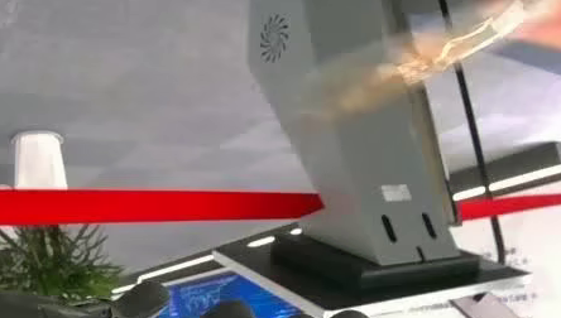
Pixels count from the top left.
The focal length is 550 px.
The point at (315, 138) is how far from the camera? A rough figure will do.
104 cm
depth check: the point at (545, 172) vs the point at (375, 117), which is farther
the point at (545, 172)
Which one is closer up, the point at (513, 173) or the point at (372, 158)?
the point at (372, 158)
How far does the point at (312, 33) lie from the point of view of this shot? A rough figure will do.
105 cm
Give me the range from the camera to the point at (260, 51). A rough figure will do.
118 cm
